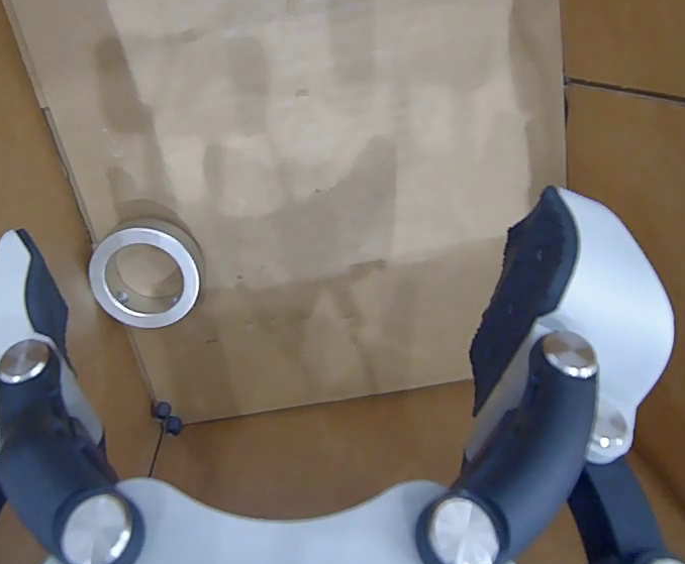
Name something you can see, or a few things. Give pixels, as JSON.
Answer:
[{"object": "small silver metal ring", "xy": [147, 273]}]

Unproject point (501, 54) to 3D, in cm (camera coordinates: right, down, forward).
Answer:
(6.6, -9.3, 19.2)

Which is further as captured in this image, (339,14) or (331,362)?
(331,362)

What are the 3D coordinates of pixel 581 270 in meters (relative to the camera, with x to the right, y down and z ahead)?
(0.041, -0.002, 0.087)

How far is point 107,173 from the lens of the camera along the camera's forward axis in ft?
0.66

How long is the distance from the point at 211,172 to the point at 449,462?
169 mm

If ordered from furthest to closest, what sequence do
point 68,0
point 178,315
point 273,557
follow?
1. point 178,315
2. point 68,0
3. point 273,557

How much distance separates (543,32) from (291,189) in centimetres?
12.5

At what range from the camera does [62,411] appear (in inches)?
3.06

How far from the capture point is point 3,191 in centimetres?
15.8

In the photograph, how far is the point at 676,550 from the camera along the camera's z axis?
186 mm

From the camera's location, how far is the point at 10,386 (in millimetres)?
77

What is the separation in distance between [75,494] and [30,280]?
51mm

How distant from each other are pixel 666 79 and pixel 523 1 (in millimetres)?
68

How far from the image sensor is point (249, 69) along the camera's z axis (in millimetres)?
185

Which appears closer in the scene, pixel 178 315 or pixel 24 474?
pixel 24 474

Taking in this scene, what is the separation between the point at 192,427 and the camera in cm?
27.0

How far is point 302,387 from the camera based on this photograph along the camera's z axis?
0.27 meters
